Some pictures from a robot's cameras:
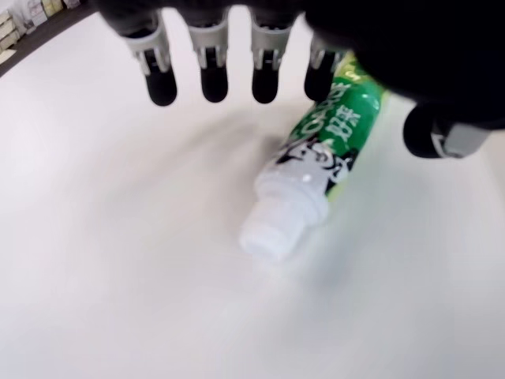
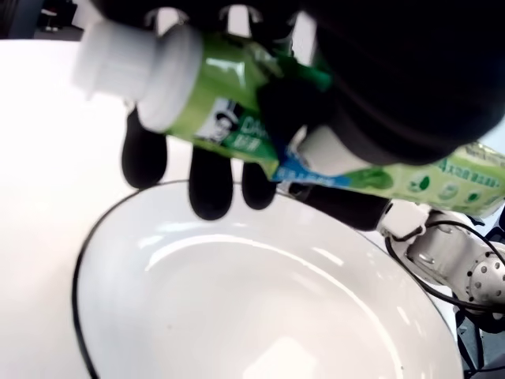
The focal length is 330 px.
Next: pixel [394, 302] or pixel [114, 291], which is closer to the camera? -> pixel [114, 291]
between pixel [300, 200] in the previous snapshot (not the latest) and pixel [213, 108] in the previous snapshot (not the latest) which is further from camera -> pixel [213, 108] in the previous snapshot (not the latest)
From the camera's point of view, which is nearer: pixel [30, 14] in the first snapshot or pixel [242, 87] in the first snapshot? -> pixel [242, 87] in the first snapshot
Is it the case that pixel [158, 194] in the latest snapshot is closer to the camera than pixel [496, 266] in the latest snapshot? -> Yep.
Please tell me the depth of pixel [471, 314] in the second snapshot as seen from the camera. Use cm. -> 17.6
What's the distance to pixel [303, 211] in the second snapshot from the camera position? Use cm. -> 18.4
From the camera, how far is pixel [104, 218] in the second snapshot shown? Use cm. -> 11.0
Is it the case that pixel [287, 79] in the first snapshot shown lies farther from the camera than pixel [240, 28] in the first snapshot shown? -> Nope.
